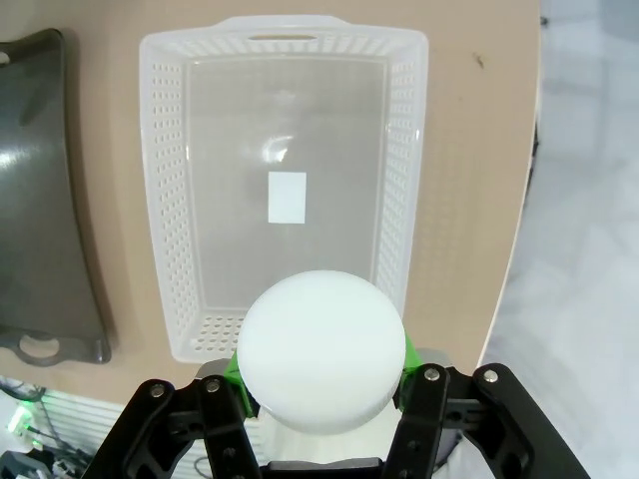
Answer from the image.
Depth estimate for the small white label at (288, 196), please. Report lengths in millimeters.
340 millimeters.

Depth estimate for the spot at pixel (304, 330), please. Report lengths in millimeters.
115 millimeters.

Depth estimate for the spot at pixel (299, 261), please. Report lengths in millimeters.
367 millimeters.

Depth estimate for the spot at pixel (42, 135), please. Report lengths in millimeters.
292 millimeters.

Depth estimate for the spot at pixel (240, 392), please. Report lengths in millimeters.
111 millimeters.

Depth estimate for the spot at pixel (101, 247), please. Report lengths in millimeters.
349 millimeters.

